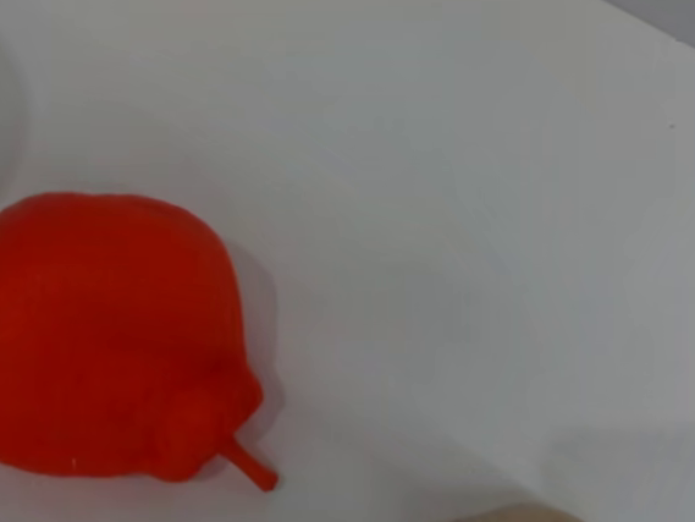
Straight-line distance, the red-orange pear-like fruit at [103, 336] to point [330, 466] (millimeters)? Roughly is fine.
It comes to 84 mm.

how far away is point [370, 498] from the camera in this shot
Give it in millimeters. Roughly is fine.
I'd estimate 235 mm.

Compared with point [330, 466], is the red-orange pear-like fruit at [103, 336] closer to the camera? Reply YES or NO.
YES

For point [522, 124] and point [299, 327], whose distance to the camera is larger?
Point [522, 124] lies farther out.

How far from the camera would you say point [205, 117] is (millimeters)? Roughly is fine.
Roughly 283 mm from the viewpoint.

